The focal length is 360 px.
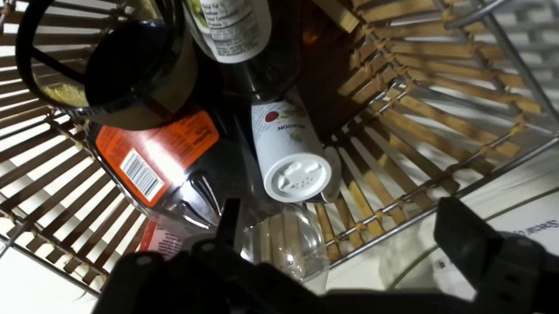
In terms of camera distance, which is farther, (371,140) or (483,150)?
(371,140)

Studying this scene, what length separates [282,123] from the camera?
0.222 metres

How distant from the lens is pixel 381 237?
0.230 metres

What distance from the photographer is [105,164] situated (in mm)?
247

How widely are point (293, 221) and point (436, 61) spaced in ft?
0.455

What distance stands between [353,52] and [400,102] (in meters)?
0.052

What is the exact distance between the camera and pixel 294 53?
0.735ft

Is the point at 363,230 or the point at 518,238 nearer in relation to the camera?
the point at 518,238

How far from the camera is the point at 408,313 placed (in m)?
0.088

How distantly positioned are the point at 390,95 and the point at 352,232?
111 mm

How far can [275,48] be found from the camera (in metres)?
0.209

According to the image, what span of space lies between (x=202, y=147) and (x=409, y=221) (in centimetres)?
13.6

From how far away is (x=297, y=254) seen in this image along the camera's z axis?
0.247 meters

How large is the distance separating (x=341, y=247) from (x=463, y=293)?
0.449ft

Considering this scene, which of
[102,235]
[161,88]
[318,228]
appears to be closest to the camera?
[161,88]

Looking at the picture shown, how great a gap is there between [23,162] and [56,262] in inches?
3.39

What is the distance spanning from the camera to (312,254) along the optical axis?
0.248 metres

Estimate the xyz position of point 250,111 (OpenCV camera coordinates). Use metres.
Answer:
(-0.019, -0.031, 0.246)

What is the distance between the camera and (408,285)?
12.79 inches

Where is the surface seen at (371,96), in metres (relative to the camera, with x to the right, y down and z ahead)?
(0.072, -0.047, 0.286)

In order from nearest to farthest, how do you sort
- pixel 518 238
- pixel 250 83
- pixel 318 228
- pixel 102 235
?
pixel 518 238, pixel 250 83, pixel 318 228, pixel 102 235

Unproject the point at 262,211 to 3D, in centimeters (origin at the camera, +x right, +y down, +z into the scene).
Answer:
(-1.1, 3.6, 23.9)
